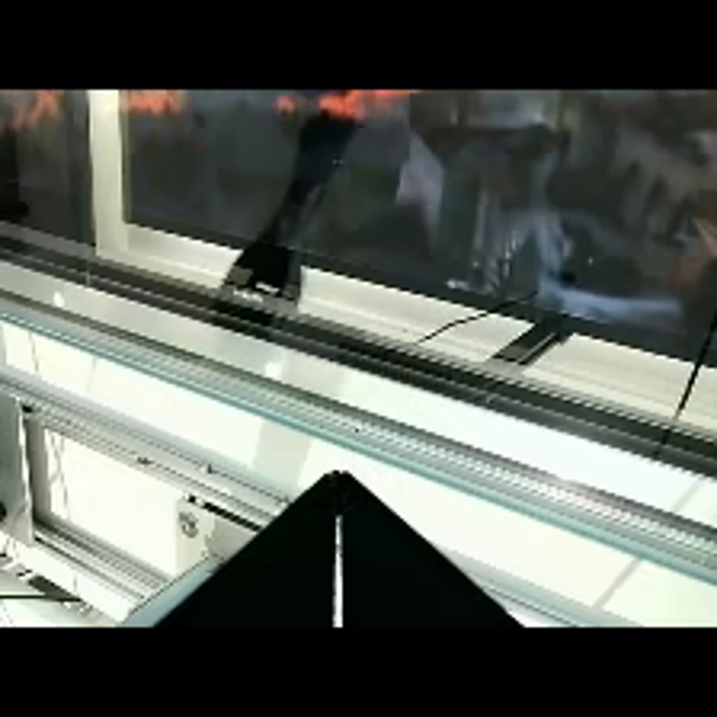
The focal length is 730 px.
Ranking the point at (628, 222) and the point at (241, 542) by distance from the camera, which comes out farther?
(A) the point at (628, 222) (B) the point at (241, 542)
B
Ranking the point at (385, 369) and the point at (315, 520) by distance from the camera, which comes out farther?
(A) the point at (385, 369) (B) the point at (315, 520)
A
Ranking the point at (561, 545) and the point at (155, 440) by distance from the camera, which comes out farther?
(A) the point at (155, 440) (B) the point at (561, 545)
A
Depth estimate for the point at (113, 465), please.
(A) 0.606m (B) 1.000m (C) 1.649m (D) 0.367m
A
